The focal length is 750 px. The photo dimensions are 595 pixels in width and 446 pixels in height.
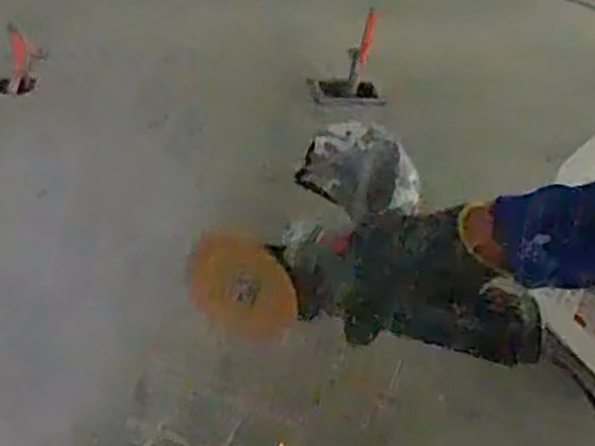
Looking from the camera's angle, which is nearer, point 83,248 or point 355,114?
point 83,248

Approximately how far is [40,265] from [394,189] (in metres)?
0.59

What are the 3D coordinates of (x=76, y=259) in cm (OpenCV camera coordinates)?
(-37.1, 6.1, 124.7)

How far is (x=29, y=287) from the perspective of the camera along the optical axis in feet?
3.91

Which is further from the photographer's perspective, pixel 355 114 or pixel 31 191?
pixel 355 114

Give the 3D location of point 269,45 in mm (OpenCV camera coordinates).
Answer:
(-68, -429, 1810)

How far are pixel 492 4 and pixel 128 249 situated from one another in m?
1.13

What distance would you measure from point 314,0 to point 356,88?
0.877ft

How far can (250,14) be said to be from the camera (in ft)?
5.79

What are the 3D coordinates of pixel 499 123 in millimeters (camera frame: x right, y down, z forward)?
(565, -278, 2126)

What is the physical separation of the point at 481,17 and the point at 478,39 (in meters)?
0.07

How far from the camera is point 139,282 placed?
1.30 meters

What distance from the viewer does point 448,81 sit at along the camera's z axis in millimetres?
2047

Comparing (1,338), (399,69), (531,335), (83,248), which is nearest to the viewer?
(531,335)

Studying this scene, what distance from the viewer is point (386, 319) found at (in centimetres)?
61.9

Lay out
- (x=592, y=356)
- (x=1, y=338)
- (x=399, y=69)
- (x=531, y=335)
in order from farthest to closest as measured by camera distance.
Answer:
(x=399, y=69) → (x=1, y=338) → (x=592, y=356) → (x=531, y=335)

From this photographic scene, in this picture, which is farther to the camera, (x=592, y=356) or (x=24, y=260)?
(x=24, y=260)

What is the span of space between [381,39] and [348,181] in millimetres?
835

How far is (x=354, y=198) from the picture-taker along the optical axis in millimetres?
1030

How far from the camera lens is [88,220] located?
130.0cm

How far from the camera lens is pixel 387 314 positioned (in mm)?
617

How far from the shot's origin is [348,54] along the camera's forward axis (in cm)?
176.9

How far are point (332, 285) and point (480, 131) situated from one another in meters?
1.59
